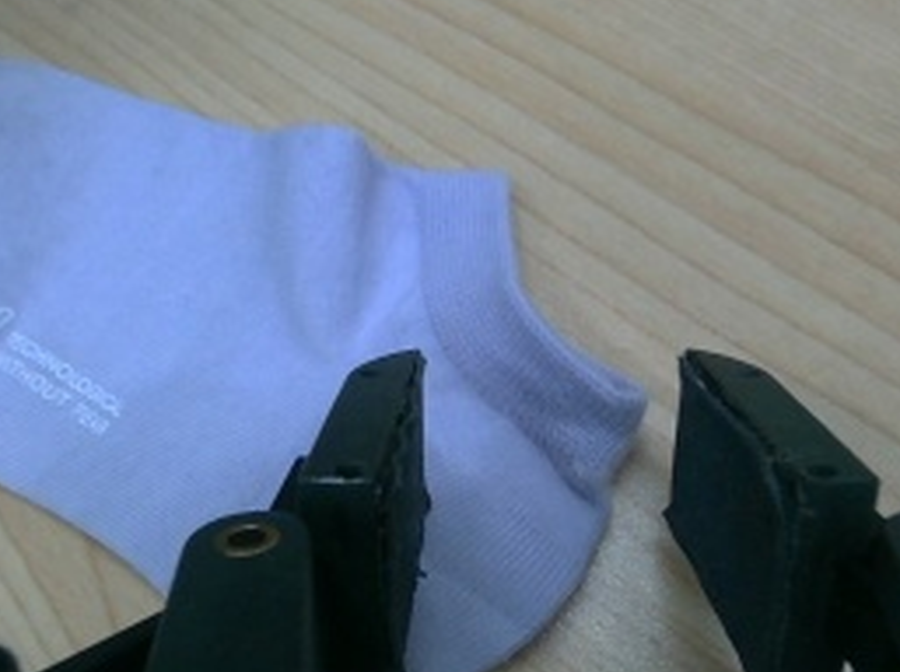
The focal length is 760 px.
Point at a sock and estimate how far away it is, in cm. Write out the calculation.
Location: (99, 278)
Edge pixels: (77, 528), (349, 133)
Apparent span = sqrt((349 - 77)**2 + (528 - 133)**2) = 480 px
Physical span ~ 8.3 cm
Depth = focal length * physical span / apparent span = 760 * 8.3 / 480 = 13.1 cm
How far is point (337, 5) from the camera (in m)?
0.178
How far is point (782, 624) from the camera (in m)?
0.072
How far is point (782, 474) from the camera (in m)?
0.071
